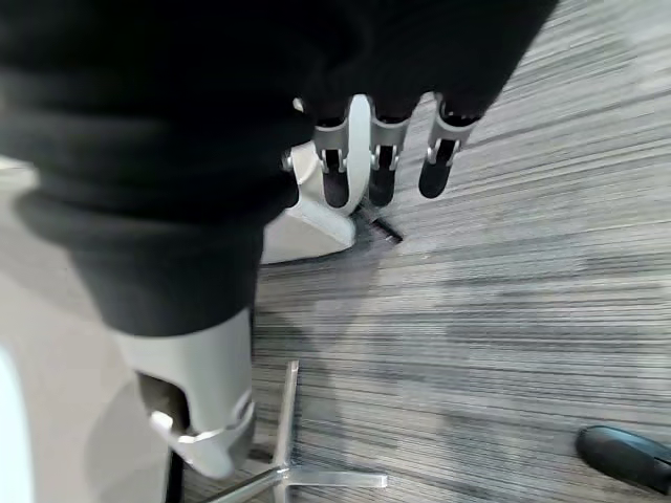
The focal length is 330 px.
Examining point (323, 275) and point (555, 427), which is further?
point (323, 275)

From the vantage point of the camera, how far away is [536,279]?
537 millimetres

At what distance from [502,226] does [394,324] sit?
0.857 ft

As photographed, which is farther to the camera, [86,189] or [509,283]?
[509,283]

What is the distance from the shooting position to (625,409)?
1.501 feet

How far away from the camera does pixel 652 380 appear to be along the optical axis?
0.45 m

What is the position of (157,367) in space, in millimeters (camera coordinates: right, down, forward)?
(-34, 21, 68)

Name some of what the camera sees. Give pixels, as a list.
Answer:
- grey carpet (502, 315)

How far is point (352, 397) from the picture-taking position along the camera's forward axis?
67.2cm

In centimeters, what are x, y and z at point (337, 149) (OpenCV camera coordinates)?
(0.5, -4.3, 11.9)

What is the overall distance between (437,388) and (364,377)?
143 mm

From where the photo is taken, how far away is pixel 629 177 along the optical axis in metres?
0.49

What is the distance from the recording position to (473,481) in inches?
21.34

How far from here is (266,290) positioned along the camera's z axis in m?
0.85

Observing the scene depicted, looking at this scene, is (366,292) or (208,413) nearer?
(208,413)

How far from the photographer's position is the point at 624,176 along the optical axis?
1.626ft

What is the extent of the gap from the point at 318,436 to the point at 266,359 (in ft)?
0.71

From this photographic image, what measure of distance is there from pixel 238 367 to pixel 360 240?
0.65 metres
